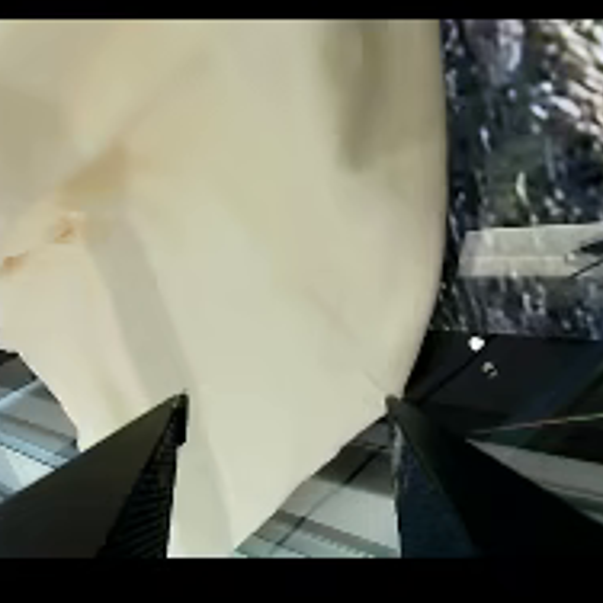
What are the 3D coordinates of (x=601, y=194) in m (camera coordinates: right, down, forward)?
(0.073, -0.026, 0.185)

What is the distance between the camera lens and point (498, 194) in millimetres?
203

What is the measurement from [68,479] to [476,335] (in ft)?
0.471

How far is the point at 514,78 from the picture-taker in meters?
0.187

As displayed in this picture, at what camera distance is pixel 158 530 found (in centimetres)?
14.5

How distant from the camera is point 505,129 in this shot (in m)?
0.194

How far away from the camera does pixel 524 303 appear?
0.211 metres

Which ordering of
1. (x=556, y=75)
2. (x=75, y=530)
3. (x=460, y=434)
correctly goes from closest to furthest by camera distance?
(x=75, y=530) < (x=556, y=75) < (x=460, y=434)

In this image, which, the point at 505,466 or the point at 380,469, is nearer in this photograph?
the point at 505,466

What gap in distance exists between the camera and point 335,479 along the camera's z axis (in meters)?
0.303

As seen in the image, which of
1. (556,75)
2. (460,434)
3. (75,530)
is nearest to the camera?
(75,530)

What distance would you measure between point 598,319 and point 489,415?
52mm

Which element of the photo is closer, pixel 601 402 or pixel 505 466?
pixel 505 466

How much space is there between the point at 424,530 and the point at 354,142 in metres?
0.121

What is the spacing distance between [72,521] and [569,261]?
0.145 m

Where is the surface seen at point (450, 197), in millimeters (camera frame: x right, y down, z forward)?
(43, -30, 214)

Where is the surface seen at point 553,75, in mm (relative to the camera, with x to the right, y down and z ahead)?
(60, -54, 181)

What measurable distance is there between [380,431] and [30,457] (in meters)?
0.388

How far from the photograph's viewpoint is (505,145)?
19.6 centimetres

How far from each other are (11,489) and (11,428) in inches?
3.70

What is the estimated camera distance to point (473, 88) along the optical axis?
19.5 centimetres

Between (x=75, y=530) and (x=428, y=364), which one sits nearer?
(x=75, y=530)

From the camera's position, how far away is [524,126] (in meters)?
0.190
